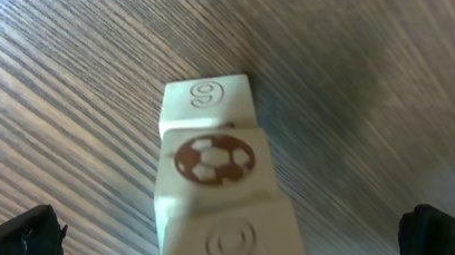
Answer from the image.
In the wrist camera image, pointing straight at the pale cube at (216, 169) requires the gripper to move up.
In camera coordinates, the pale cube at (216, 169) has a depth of 9 cm.
